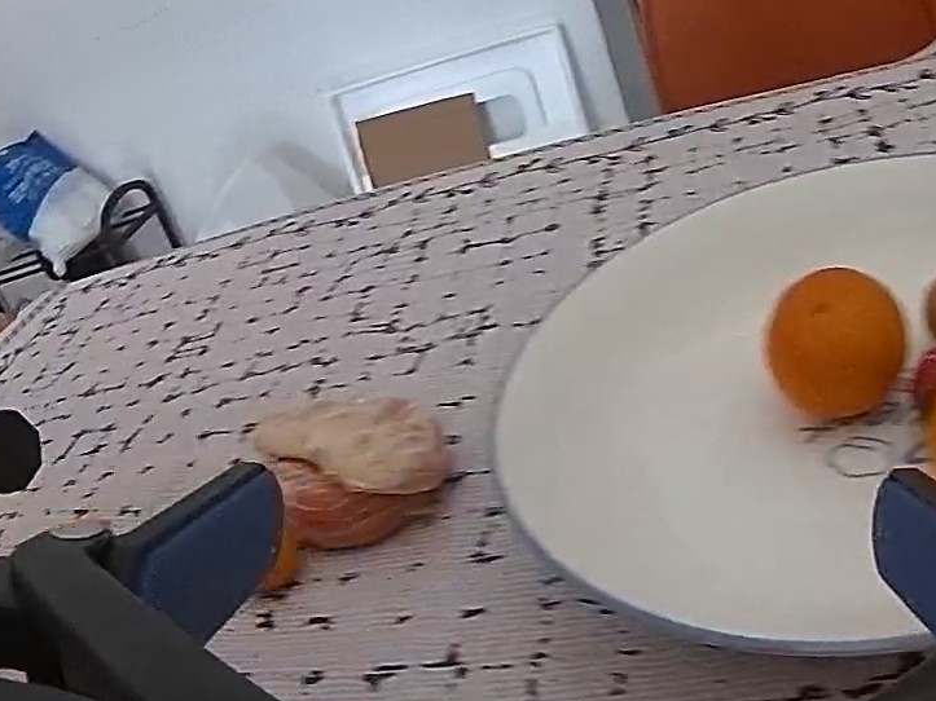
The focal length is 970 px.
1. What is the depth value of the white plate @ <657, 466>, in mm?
Looks like 266 mm.
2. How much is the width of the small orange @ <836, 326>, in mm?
Close to 38 mm.
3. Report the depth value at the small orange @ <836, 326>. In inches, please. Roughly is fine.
I'd estimate 10 in.
